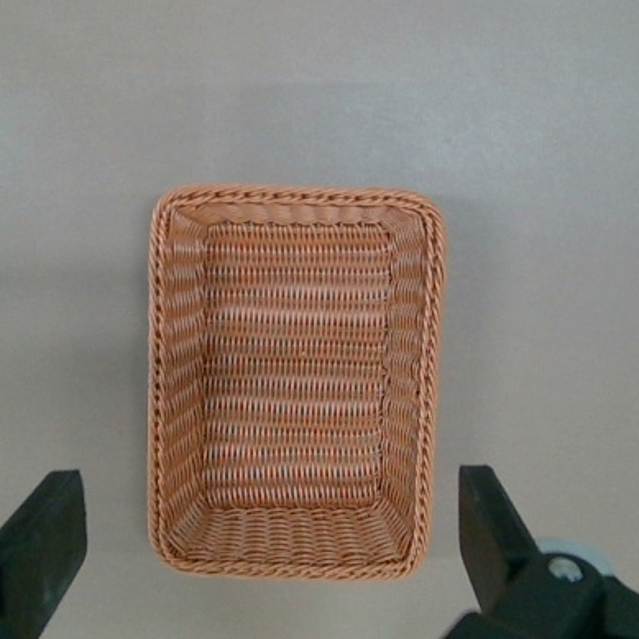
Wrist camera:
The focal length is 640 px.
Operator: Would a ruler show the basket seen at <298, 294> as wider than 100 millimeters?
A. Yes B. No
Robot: A
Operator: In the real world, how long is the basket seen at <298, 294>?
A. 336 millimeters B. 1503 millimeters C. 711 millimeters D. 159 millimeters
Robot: A
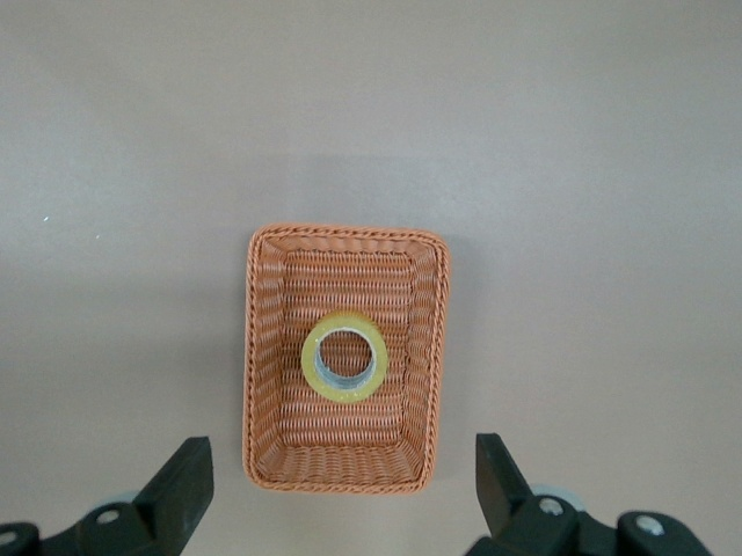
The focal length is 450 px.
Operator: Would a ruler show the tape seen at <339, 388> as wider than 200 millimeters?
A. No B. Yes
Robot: A
